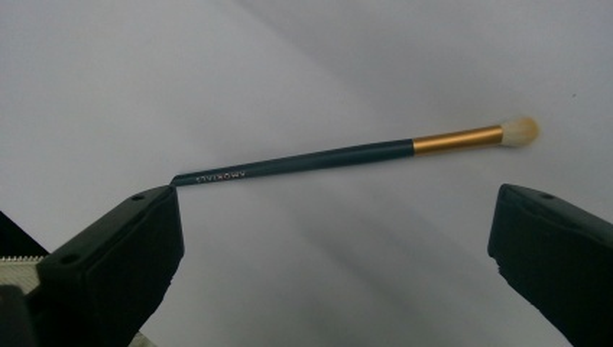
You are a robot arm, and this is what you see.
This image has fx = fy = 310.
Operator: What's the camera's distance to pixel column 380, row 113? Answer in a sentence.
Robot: The z-distance from the camera to pixel column 380, row 113 is 13.3 cm.
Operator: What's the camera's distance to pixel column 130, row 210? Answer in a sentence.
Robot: The z-distance from the camera to pixel column 130, row 210 is 7.3 cm.
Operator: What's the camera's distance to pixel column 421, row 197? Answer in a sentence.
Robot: The z-distance from the camera to pixel column 421, row 197 is 13.3 cm.
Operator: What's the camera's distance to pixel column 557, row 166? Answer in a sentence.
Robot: The z-distance from the camera to pixel column 557, row 166 is 12.6 cm.
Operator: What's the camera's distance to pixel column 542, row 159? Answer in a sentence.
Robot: The z-distance from the camera to pixel column 542, row 159 is 12.7 cm.
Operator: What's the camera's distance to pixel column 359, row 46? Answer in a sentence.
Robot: The z-distance from the camera to pixel column 359, row 46 is 13.3 cm.
